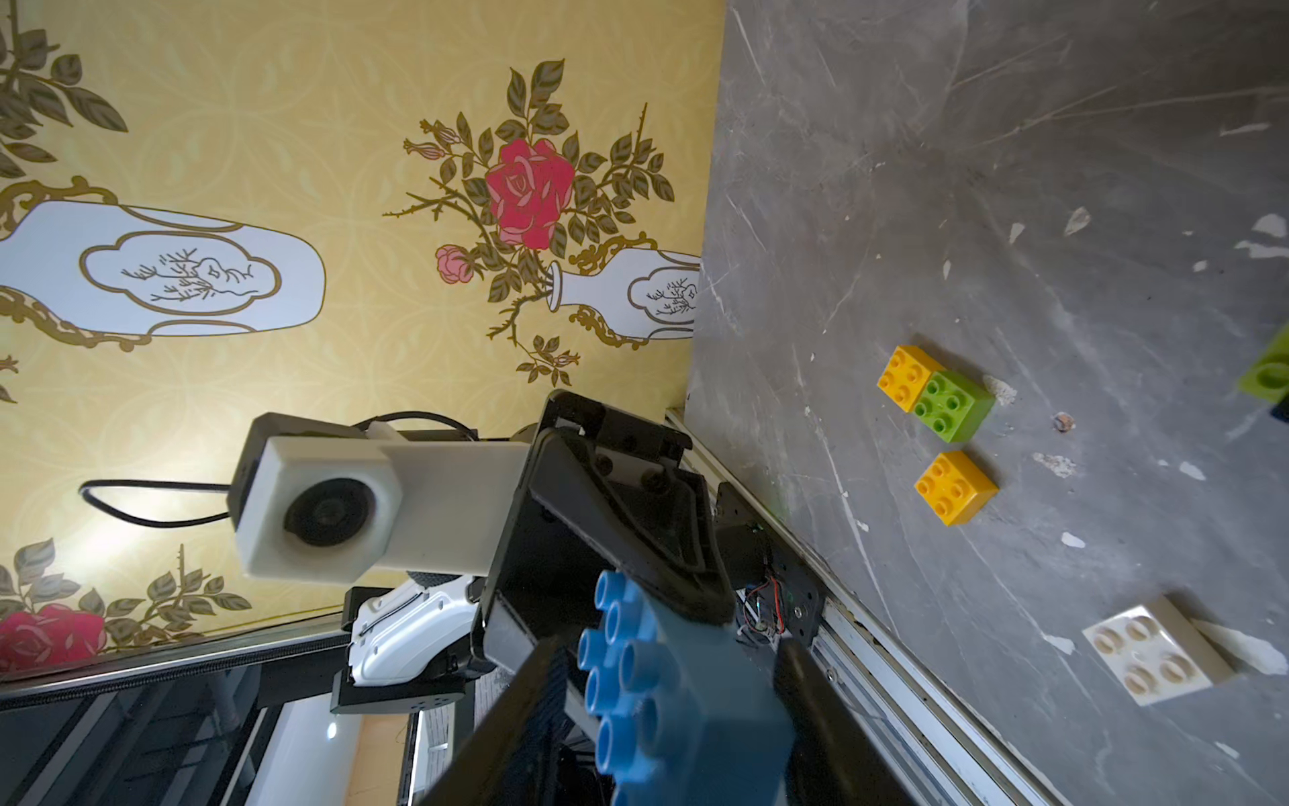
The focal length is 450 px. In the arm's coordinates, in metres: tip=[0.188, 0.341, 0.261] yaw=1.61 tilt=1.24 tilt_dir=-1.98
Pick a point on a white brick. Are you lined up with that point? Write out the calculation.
White brick: at (1155, 649)
Spot straight below the gripper: (661, 663)
Error right in the image ≈ -0.019 m (measured in the arm's xy plane; from this camera angle, the point appears right of the landing spot)
Error up in the image ≈ -0.053 m (measured in the arm's xy plane; from this camera angle, the point appears above the landing spot)
Image right, in the arm's axes = (cos(yaw), sin(yaw)) = (cos(1.61), sin(1.61)) = (-0.039, 0.999)
Image up, in the arm's axes = (-sin(yaw), cos(yaw)) = (-0.999, -0.039)
Move = error right × image right + error up × image up = -0.019 × (-0.039, 0.999) + (-0.053) × (-0.999, -0.039) = (0.054, -0.017) m
Goal = tip + move = (0.188, 0.341) + (0.054, -0.017) = (0.242, 0.324) m
Distance to move = √(0.054² + (-0.017)²) = 0.057 m
Lined up (within 0.02 m)? 0.057 ≥ 0.02, so no
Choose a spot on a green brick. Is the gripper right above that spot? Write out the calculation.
Green brick: at (952, 406)
Spot straight below the gripper: (661, 663)
Error right in the image ≈ -0.110 m (measured in the arm's xy plane; from this camera angle, the point appears right of the landing spot)
Error up in the image ≈ 0.043 m
Image right, in the arm's axes = (cos(yaw), sin(yaw)) = (cos(1.61), sin(1.61)) = (-0.039, 0.999)
Image up, in the arm's axes = (-sin(yaw), cos(yaw)) = (-0.999, -0.039)
Move = error right × image right + error up × image up = -0.110 × (-0.039, 0.999) + 0.043 × (-0.999, -0.039) = (-0.039, -0.112) m
Goal = tip + move = (0.188, 0.341) + (-0.039, -0.112) = (0.149, 0.229) m
Distance to move = √((-0.039)² + (-0.112)²) = 0.119 m
Lined up (within 0.02 m)? 0.119 ≥ 0.02, so no
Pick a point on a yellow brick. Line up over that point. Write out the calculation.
Yellow brick: at (905, 377)
Spot straight below the gripper: (661, 663)
Error right in the image ≈ -0.145 m (measured in the arm's xy plane; from this camera angle, the point appears right of the landing spot)
Error up in the image ≈ 0.061 m
Image right, in the arm's axes = (cos(yaw), sin(yaw)) = (cos(1.61), sin(1.61)) = (-0.039, 0.999)
Image up, in the arm's axes = (-sin(yaw), cos(yaw)) = (-0.999, -0.039)
Move = error right × image right + error up × image up = -0.145 × (-0.039, 0.999) + 0.061 × (-0.999, -0.039) = (-0.055, -0.147) m
Goal = tip + move = (0.188, 0.341) + (-0.055, -0.147) = (0.133, 0.194) m
Distance to move = √((-0.055)² + (-0.147)²) = 0.157 m
Lined up already (within 0.02 m)? 0.157 ≥ 0.02, so no
